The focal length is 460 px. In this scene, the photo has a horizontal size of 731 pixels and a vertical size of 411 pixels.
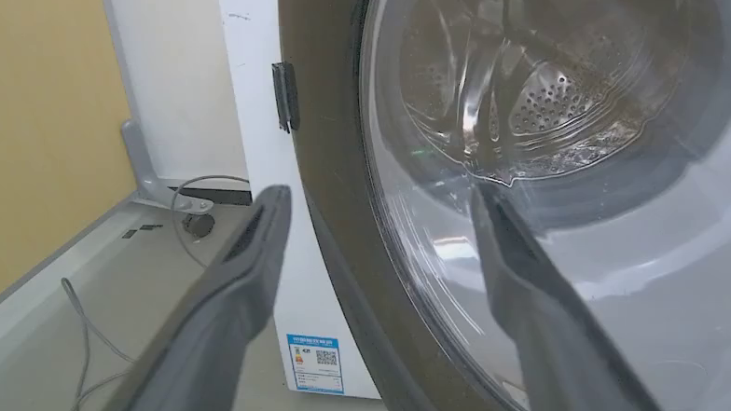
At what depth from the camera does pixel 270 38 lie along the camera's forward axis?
0.41 meters

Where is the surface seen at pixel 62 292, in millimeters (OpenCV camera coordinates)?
(-604, 172, 938)

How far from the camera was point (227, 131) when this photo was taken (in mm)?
1068

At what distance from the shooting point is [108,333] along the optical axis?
83.6 centimetres

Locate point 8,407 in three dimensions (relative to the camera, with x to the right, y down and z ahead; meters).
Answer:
(-0.538, 0.305, 0.715)

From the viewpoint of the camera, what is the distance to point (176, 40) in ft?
3.19

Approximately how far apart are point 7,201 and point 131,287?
265 millimetres

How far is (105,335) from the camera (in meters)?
0.83

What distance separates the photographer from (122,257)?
102.9 centimetres

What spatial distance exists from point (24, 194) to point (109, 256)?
0.24m

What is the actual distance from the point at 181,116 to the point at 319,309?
2.314ft

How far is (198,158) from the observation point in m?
1.12

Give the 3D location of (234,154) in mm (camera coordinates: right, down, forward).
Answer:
(-313, -122, 1094)

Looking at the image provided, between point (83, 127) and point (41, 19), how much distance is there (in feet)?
0.71

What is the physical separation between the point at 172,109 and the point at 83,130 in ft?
0.62

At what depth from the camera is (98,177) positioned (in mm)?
991

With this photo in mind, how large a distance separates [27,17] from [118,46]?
0.21 metres

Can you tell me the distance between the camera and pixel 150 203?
3.663 ft
